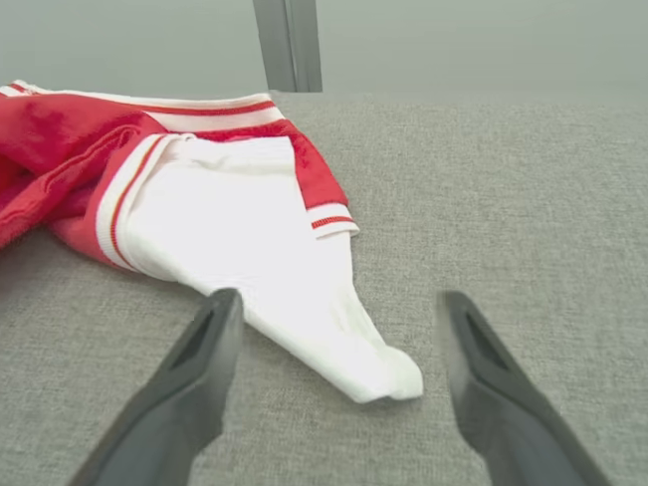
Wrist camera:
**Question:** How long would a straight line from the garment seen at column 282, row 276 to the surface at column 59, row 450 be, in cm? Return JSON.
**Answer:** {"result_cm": 9.2}

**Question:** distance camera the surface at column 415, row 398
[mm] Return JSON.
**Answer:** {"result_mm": 159}

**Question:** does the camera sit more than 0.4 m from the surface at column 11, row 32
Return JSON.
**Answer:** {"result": true}

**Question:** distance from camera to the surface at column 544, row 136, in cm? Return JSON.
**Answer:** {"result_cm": 28.3}

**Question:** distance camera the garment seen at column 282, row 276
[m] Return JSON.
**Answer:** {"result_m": 0.176}

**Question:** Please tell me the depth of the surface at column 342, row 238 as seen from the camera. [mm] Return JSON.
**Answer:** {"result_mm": 208}

